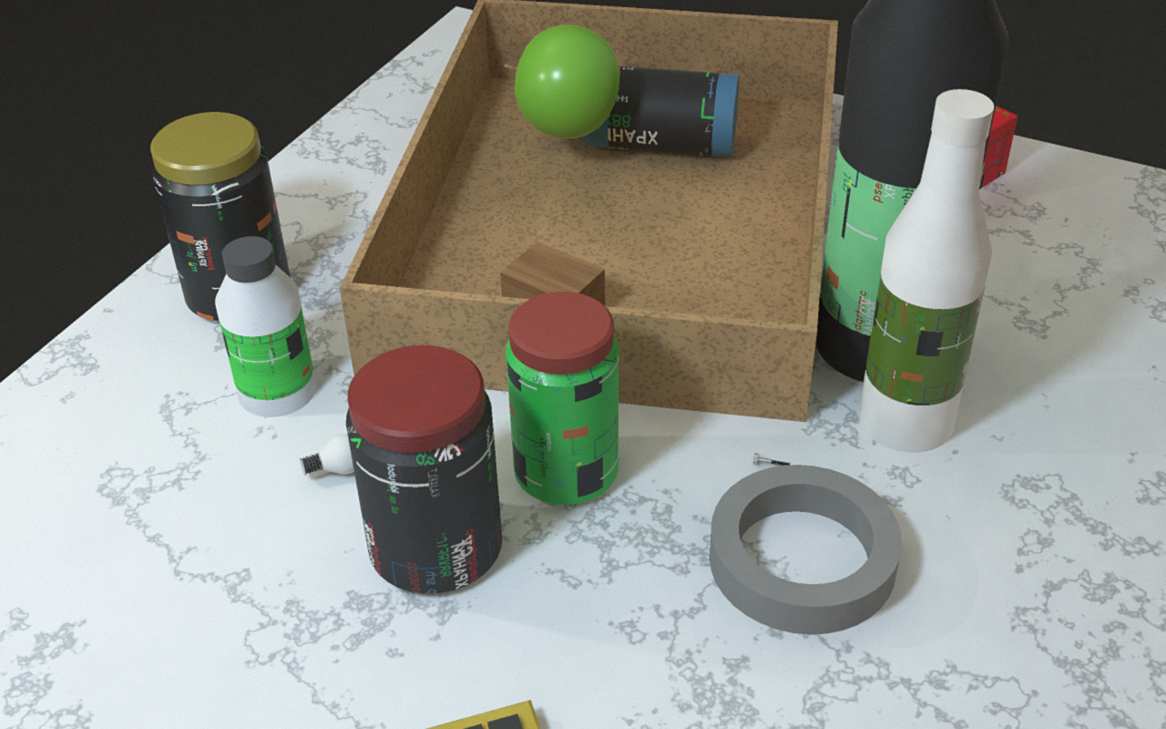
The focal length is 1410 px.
[request] How far is the jar at pixel (563, 397) from the bottle at pixel (931, 287)?
[A] 34.6 cm
[B] 21.7 cm
[reply] [B]
[request] What depth would a depth sensor at the camera report for the bulb at pixel (330, 457)?
[A] 85.5 cm
[B] 60.3 cm
[reply] [A]
[request] From the camera, how far is the jar at pixel (563, 397)?
[A] 159.0 cm
[B] 78.3 cm
[C] 38.6 cm
[reply] [B]
